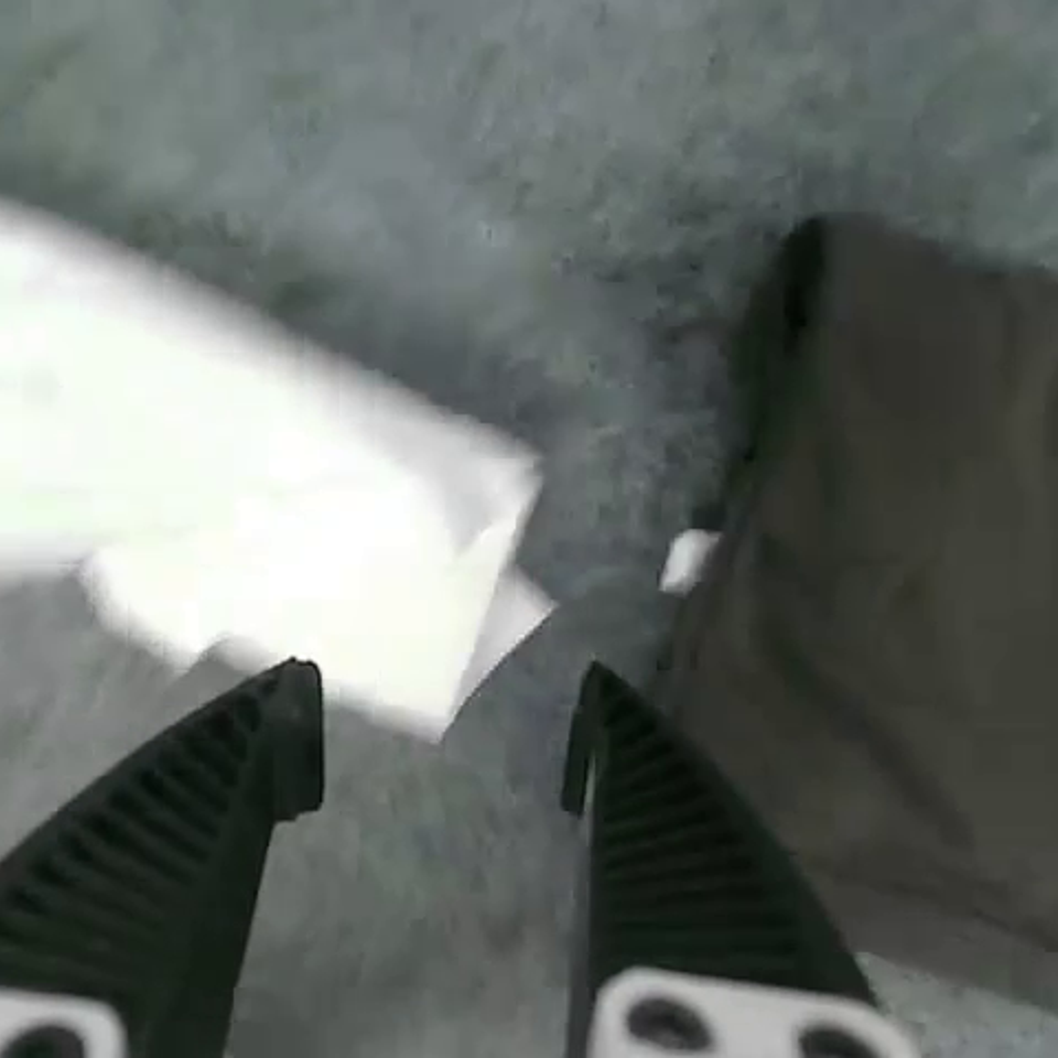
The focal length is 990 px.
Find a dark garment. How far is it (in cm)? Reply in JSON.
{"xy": [871, 666], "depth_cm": 23.9}
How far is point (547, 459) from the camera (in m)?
0.245
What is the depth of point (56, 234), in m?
0.231
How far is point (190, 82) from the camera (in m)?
0.227
